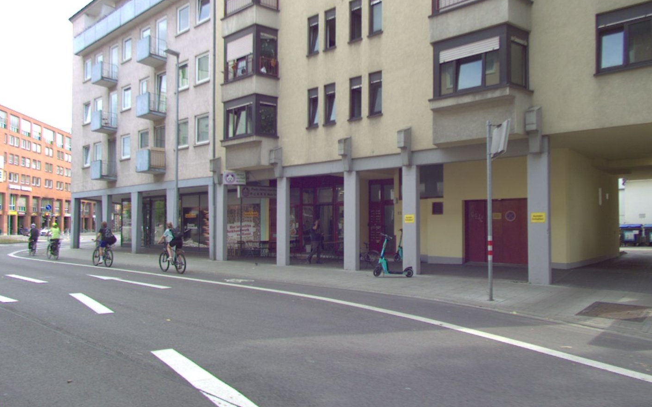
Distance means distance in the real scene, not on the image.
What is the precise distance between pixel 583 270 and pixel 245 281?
10.2 metres

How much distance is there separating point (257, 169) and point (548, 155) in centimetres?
1020

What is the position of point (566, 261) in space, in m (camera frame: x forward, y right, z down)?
(13.61, 7.00, 1.67)

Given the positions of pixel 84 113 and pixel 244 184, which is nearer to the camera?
pixel 244 184

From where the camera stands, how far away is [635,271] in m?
13.5

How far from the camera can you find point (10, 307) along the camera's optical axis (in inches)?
333

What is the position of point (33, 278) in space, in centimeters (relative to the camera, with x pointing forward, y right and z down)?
(1448, -927, 230)

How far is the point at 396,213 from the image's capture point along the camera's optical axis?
59.1ft

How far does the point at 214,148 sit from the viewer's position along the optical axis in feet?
68.2

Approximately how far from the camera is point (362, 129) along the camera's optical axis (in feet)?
50.7

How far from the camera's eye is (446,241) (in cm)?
1605

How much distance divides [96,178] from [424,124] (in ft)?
68.1

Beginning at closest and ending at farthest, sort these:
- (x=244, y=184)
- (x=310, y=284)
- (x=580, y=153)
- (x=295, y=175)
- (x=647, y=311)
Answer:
(x=647, y=311), (x=310, y=284), (x=580, y=153), (x=295, y=175), (x=244, y=184)

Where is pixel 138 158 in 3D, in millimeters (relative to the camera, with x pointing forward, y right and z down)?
(23542, -9585, -2263)

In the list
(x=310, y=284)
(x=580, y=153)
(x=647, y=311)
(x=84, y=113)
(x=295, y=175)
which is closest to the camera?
(x=647, y=311)

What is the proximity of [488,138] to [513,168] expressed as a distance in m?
3.25

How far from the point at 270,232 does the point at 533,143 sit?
45.1 ft

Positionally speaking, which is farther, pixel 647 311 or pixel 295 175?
pixel 295 175

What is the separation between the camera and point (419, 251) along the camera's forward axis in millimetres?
14096

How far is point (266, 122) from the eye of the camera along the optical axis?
72.4 ft

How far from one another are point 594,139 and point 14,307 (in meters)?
13.8

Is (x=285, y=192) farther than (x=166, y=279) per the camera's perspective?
Yes

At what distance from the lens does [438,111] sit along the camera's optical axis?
506 inches
